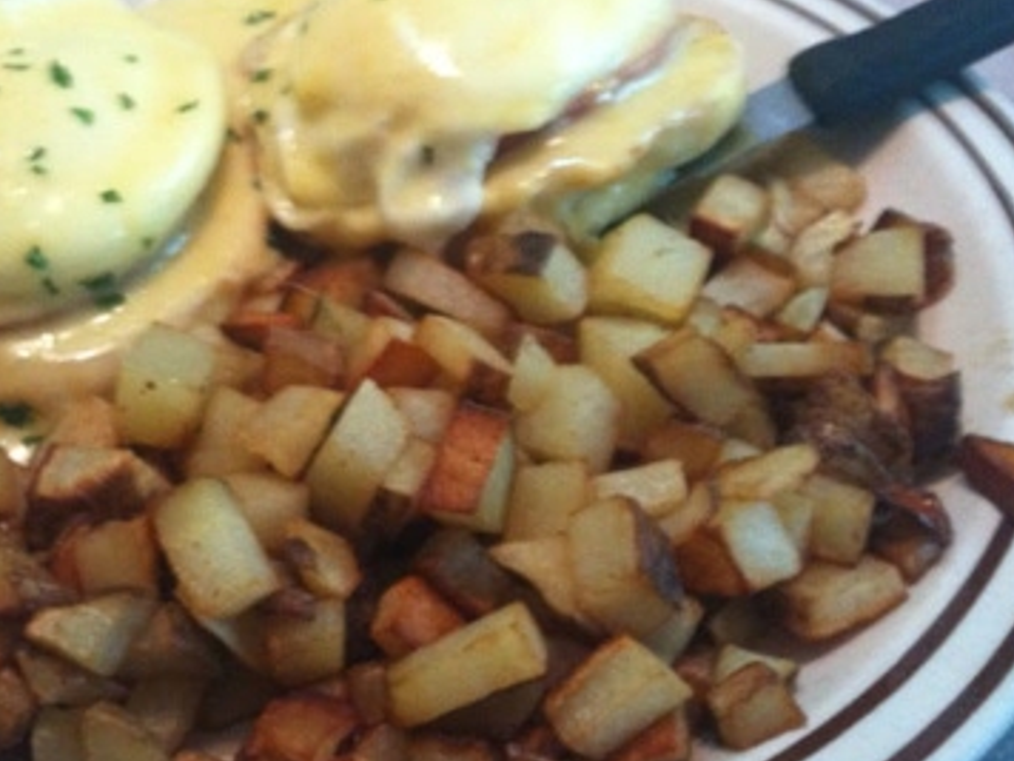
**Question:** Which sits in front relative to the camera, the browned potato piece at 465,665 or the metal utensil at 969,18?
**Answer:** browned potato piece

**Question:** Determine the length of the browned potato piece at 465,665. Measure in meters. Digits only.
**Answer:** 0.027

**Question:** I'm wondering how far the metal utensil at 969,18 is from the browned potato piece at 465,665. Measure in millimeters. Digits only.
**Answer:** 189

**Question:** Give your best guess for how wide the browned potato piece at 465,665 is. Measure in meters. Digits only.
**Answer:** 0.012

